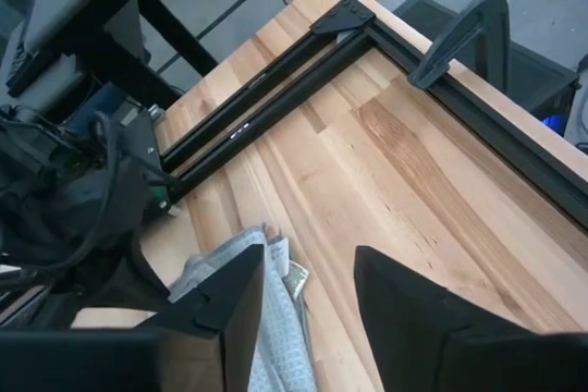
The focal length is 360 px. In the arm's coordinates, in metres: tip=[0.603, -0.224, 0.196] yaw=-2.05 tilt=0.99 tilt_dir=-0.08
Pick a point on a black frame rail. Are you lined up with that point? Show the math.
Black frame rail: at (570, 191)
Going straight down, the gripper lands at: (434, 341)
Offset right in the image ≈ 0.109 m
Offset up in the image ≈ 0.087 m
Image right, in the arm's axes = (cos(yaw), sin(yaw)) = (cos(-2.05), sin(-2.05)) = (-0.461, -0.887)
Image up, in the arm's axes = (-sin(yaw), cos(yaw)) = (0.887, -0.461)
Move = offset right * image right + offset up * image up = 0.109 * (-0.461, -0.887) + 0.087 * (0.887, -0.461) = (0.027, -0.137) m
Target = tip + move = (0.603, -0.224) + (0.027, -0.137) = (0.630, -0.361) m
Distance to move = sqrt(0.027^2 + (-0.137)^2) = 0.140 m
Lined up (within 0.02 m)? 0.140 >= 0.02, so no
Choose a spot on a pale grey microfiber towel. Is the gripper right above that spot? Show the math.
Pale grey microfiber towel: at (281, 366)
Going straight down, the gripper lands at: (434, 341)
Offset right in the image ≈ -0.125 m
Offset up in the image ≈ -0.013 m
Image right, in the arm's axes = (cos(yaw), sin(yaw)) = (cos(-2.05), sin(-2.05)) = (-0.461, -0.887)
Image up, in the arm's axes = (-sin(yaw), cos(yaw)) = (0.887, -0.461)
Move = offset right * image right + offset up * image up = -0.125 * (-0.461, -0.887) + (-0.013) * (0.887, -0.461) = (0.046, 0.117) m
Target = tip + move = (0.603, -0.224) + (0.046, 0.117) = (0.649, -0.107) m
Distance to move = sqrt(0.046^2 + 0.117^2) = 0.126 m
Lined up (within 0.02 m)? 0.126 >= 0.02, so no
